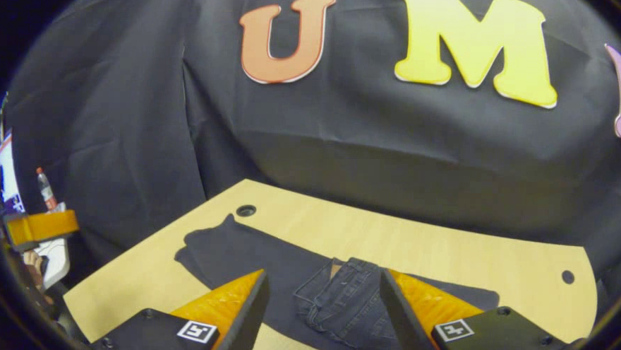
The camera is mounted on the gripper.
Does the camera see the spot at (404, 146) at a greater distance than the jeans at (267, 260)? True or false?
True.
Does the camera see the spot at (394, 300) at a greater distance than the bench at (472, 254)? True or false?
False.
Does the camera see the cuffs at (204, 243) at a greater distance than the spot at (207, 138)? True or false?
False.
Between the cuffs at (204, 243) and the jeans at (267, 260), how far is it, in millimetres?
That's roughly 156 millimetres.
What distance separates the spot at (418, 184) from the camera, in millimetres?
482 millimetres, roughly.
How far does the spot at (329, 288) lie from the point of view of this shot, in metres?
The depth is 0.309 metres.
